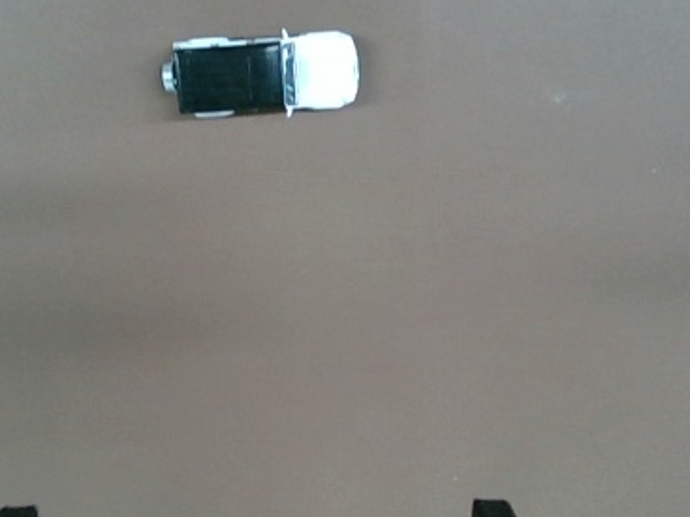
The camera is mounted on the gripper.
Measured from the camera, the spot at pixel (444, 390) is 59.1 centimeters away.
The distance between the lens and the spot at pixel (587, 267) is 56.6 centimeters.
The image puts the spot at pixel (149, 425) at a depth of 58.6 centimeters.
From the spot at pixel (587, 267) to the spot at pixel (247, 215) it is 26.2 centimeters.
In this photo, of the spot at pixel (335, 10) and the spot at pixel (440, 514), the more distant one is the spot at pixel (440, 514).
